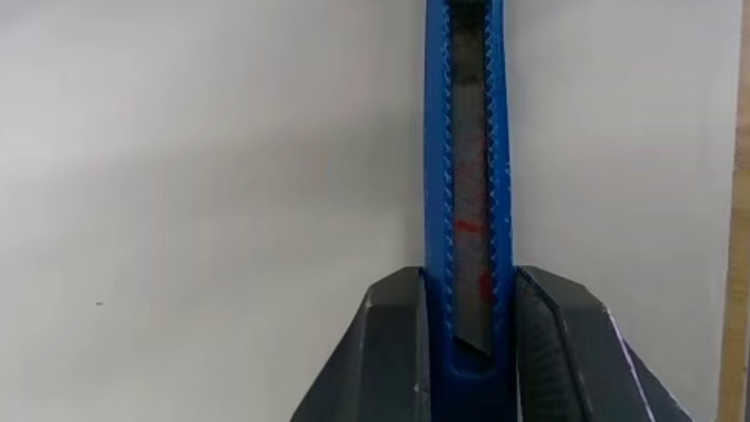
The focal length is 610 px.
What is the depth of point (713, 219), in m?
0.108
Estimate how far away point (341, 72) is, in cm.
11.1
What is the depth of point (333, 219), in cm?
10.5
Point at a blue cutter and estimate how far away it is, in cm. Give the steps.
Location: (465, 169)
Endpoints: (423, 166), (508, 165)
Size in the image = √((508 − 423)² + (166 − 165)²) = 85 px
Actual size ≈ 1.4 cm
Distance from the camera = focal length × actual size ÷ size in the image = 610 × 1.4 ÷ 85 = 10.0 cm
